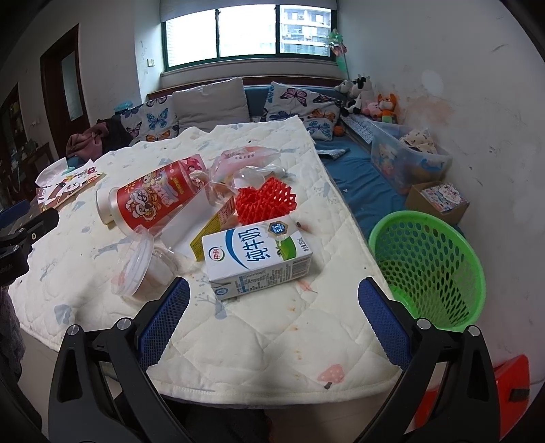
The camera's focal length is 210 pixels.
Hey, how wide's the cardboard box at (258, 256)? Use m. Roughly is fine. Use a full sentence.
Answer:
The cardboard box at (258, 256) is approximately 0.07 meters in width.
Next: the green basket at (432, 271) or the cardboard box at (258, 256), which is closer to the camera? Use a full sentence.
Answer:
Looking at the green basket at (432, 271) and the cardboard box at (258, 256), the camera sits closer to the cardboard box.
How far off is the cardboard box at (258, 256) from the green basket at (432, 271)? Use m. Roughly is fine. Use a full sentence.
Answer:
distance from the green basket at (432, 271) to the cardboard box at (258, 256) is roughly 0.44 meters
